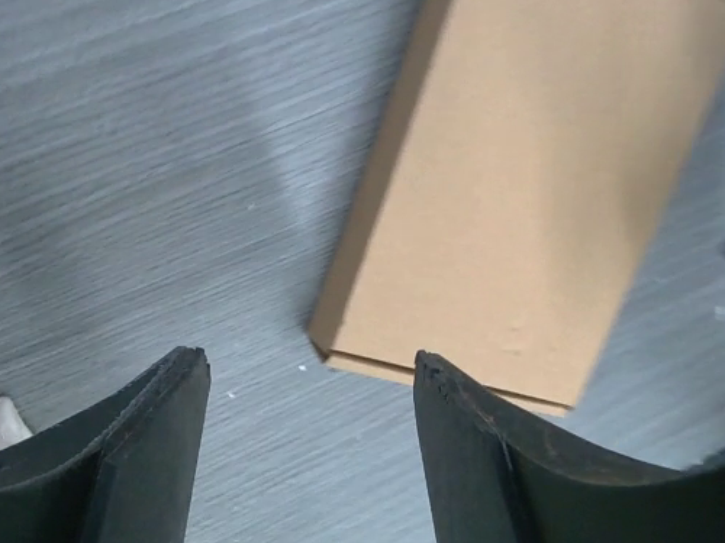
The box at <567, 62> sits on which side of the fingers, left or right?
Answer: right
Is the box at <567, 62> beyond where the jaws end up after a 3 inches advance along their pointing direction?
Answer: Yep.
